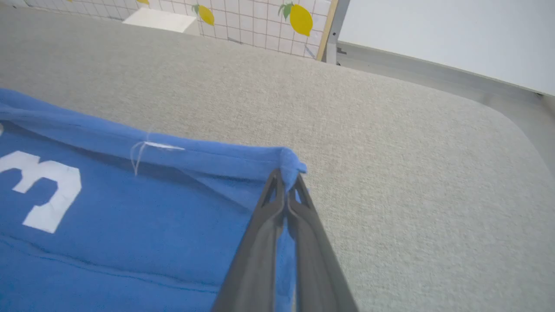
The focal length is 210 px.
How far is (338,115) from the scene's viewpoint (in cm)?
23.3

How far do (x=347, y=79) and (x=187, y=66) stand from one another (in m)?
0.200

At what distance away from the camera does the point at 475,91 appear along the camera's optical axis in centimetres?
82.9

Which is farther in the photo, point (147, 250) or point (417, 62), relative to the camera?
point (417, 62)

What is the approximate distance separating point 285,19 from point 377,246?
0.677 meters

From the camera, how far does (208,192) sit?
159mm

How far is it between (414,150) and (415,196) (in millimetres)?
54

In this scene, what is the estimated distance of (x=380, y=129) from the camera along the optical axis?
23.0 cm

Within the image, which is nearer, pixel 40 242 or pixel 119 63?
pixel 40 242

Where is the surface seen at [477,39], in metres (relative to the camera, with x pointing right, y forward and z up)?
(0.694, 0.695, 0.401)

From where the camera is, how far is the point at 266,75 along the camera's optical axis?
25.7cm

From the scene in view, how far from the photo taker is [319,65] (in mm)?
284

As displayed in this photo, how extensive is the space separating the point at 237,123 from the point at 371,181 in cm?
13.7

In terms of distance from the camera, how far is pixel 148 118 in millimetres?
201

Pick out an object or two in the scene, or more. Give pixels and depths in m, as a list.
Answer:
- garment (130,217): 0.148 m

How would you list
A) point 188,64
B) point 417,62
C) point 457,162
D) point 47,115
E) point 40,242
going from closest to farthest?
point 40,242 < point 47,115 < point 457,162 < point 188,64 < point 417,62

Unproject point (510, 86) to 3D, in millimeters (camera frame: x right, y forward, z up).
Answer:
(931, 795, 274)

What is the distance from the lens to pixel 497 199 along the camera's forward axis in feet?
0.659
